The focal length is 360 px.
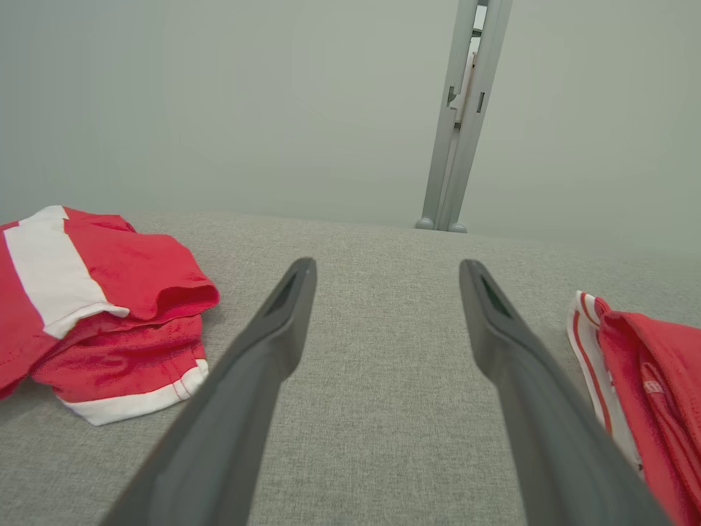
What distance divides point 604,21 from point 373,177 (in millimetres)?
478

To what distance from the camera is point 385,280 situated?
1.081 feet

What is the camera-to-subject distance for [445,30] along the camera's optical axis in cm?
57.7

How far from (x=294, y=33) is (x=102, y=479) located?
642mm

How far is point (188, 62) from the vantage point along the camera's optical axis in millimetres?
626

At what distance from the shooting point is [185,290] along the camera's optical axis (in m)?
0.256

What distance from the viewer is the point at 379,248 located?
389mm

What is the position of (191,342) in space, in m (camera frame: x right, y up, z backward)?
(-0.106, -0.054, -0.250)

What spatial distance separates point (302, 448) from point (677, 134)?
2.844 feet

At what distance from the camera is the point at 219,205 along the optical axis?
0.774m

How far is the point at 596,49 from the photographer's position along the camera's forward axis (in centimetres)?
56.5

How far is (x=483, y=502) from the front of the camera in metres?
0.180

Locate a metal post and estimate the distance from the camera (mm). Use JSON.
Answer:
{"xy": [464, 147], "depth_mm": 674}

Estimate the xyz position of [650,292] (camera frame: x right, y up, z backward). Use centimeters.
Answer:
(31.1, -3.1, -34.5)

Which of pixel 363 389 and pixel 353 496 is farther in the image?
pixel 363 389

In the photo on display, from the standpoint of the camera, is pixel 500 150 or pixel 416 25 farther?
pixel 500 150

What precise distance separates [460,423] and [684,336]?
148mm

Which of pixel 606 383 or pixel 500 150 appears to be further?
pixel 500 150
